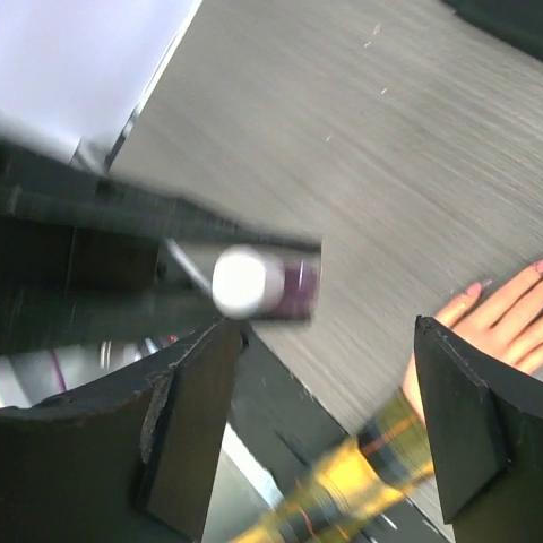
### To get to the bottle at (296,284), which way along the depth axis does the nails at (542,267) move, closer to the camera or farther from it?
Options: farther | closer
closer

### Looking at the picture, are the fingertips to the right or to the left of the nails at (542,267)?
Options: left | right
left

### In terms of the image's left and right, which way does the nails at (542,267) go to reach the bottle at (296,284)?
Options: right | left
left

